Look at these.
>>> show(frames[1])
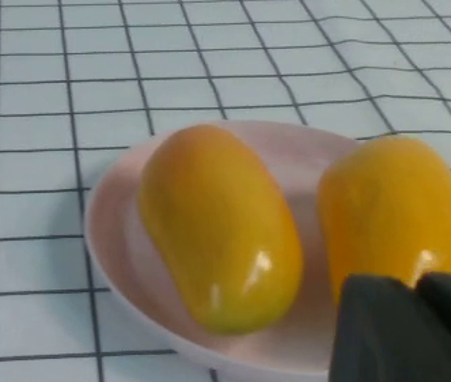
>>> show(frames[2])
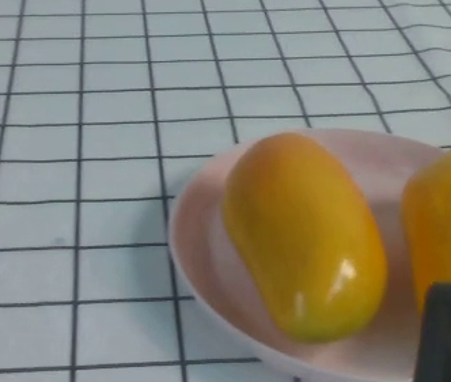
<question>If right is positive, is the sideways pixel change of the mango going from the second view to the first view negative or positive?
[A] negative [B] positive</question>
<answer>A</answer>
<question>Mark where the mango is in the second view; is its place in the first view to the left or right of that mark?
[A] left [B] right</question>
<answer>A</answer>
